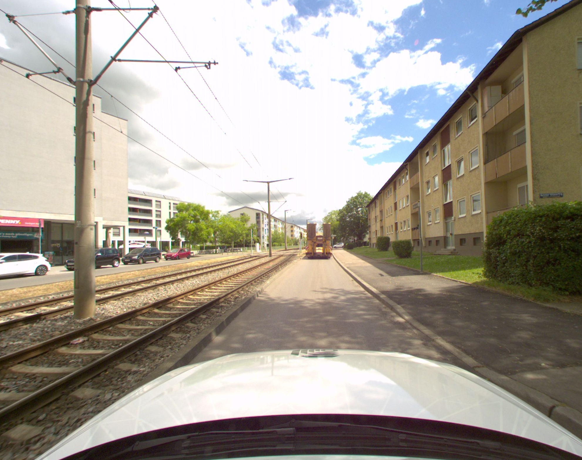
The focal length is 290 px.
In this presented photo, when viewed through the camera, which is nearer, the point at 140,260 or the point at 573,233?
the point at 573,233

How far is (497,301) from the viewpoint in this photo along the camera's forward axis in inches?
228

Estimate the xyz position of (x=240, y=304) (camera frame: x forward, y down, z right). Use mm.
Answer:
(6412, 1652, -1104)

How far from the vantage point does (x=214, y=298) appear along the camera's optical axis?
8959 millimetres

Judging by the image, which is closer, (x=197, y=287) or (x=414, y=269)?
(x=197, y=287)

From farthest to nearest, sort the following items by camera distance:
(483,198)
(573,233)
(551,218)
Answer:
(483,198) → (551,218) → (573,233)

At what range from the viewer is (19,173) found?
25239mm

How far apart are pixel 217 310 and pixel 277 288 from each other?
314 centimetres

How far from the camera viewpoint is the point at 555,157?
11.5 metres

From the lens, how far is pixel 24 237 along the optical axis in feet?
89.8

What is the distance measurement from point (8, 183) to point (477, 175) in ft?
114

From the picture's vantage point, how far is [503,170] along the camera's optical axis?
1369 cm

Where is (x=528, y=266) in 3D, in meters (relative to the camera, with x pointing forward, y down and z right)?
(6.17, 0.83, 5.50)

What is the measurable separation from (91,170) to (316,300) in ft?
20.3

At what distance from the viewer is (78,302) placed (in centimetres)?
807

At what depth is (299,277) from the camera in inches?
484

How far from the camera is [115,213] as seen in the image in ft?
111

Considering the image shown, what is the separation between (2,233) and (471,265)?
35345 mm

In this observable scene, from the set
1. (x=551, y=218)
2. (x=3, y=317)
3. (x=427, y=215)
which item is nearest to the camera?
(x=551, y=218)

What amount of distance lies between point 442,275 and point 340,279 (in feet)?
12.7

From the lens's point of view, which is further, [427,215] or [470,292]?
[427,215]

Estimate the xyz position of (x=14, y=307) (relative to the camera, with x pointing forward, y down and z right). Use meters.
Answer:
(7.93, 2.03, -7.18)

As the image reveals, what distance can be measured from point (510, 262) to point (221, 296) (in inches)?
306
